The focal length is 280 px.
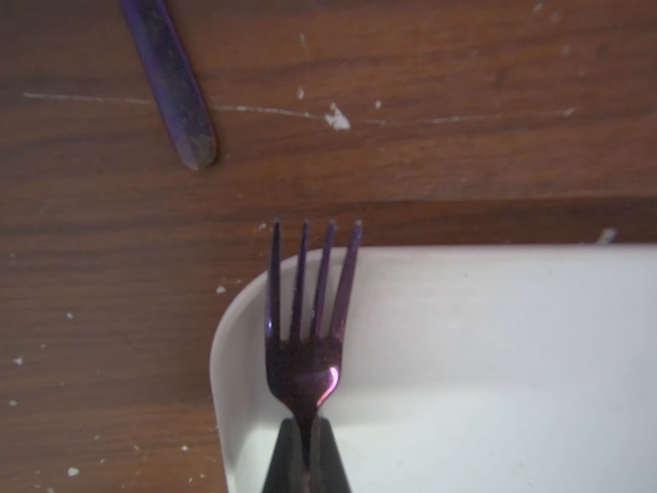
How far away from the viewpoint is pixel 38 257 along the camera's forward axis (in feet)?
0.244

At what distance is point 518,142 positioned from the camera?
83mm

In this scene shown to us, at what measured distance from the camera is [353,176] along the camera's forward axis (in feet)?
0.261

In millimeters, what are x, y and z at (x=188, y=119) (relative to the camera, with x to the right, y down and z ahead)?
(-36, -30, 69)

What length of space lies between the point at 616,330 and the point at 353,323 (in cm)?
8.3

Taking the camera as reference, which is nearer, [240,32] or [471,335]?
[240,32]

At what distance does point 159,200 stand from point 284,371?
5.8 centimetres

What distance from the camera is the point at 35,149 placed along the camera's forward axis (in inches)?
2.67

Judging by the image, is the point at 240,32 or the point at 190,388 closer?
the point at 240,32

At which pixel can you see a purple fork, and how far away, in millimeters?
(303,362), 79 millimeters

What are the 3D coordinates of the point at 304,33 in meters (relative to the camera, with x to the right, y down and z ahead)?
(-0.006, -0.049, 0.070)

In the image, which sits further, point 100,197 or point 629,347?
point 629,347

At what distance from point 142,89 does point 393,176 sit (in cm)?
6.9

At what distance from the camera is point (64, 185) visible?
7.1 cm

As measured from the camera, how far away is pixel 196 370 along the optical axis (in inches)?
3.46

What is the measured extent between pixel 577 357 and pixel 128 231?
14.5 centimetres

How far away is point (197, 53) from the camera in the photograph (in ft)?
0.222

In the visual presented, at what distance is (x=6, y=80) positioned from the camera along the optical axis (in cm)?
6.4
